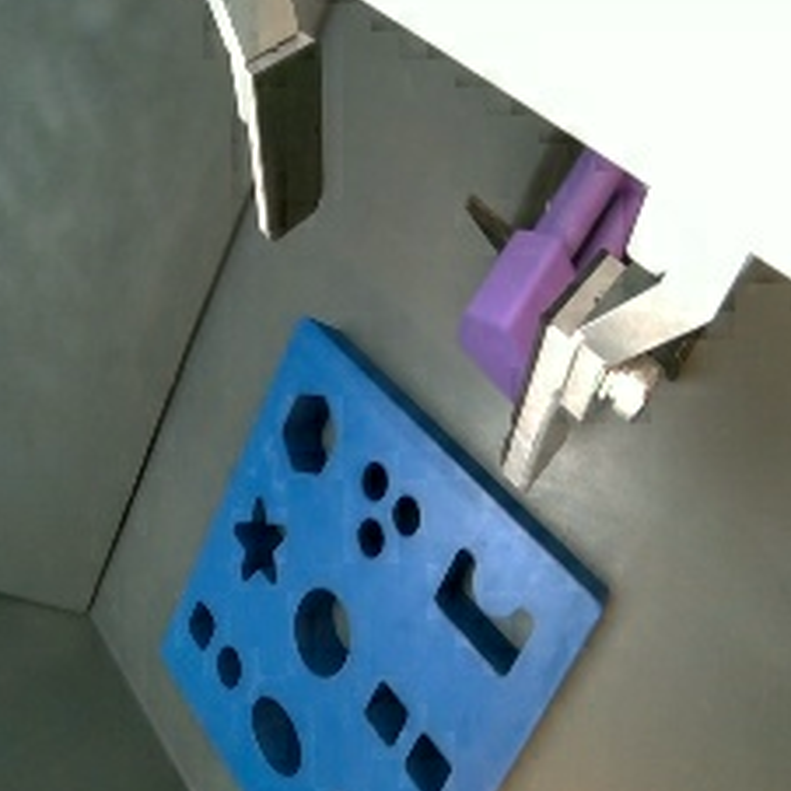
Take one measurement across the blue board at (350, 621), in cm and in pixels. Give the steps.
Real size ≈ 23.9 cm
Edge pixels: (208, 537), (530, 727)
Apparent size = √((530 − 208)² + (727 − 537)²) = 374 px
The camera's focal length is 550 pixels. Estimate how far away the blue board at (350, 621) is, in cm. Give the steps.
Depth = focal length × real size ÷ apparent size = 550 × 23.9 ÷ 374 = 35.1 cm
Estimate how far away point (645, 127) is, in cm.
6.6
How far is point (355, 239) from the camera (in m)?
0.415
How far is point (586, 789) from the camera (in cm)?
32.0
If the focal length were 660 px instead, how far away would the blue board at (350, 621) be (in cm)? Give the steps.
Depth = focal length × real size ÷ apparent size = 660 × 23.9 ÷ 374 = 42.2 cm
